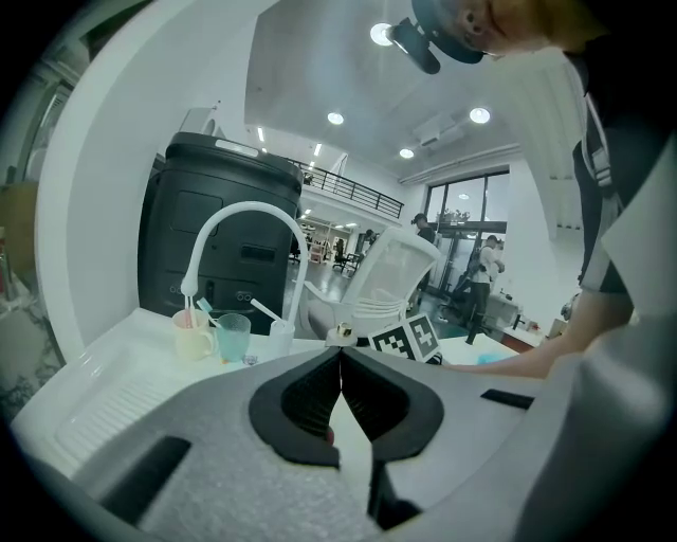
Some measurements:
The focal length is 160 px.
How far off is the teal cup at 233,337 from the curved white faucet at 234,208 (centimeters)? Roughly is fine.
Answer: 26 centimeters
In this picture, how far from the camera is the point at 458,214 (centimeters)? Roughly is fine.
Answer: 435 centimeters
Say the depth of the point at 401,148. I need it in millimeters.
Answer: 4553 millimeters
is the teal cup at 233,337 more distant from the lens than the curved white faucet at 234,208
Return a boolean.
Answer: True
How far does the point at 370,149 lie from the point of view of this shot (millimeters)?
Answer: 4959 millimeters
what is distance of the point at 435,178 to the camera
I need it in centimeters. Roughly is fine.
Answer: 479 centimeters
